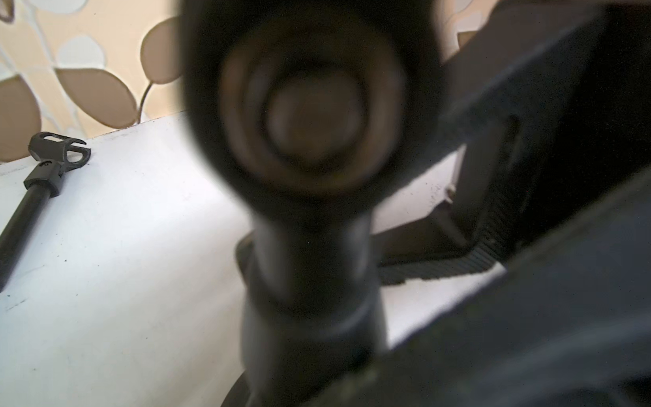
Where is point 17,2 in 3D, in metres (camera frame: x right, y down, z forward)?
(-0.343, -0.209, 0.280)

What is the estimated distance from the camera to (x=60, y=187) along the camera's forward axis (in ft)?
0.89

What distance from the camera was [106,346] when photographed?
6.74 inches

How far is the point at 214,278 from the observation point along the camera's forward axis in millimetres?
212

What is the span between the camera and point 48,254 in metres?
0.22

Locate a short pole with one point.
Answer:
(308, 250)

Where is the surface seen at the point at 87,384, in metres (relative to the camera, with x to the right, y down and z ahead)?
(-0.143, 0.102, 0.156)

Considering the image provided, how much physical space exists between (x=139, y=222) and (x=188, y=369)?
15.0cm

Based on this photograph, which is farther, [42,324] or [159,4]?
[159,4]

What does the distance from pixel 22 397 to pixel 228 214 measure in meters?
0.17

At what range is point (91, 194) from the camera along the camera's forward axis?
0.28 m

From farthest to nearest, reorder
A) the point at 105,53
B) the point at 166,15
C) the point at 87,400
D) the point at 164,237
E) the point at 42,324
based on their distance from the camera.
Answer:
the point at 166,15 → the point at 105,53 → the point at 164,237 → the point at 42,324 → the point at 87,400

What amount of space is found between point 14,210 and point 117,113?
0.19 m

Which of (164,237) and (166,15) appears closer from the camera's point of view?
(164,237)

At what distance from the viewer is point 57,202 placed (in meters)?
0.26

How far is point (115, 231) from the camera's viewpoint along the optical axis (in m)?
0.24

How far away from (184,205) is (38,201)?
0.13 meters

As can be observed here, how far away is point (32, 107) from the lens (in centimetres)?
32.2
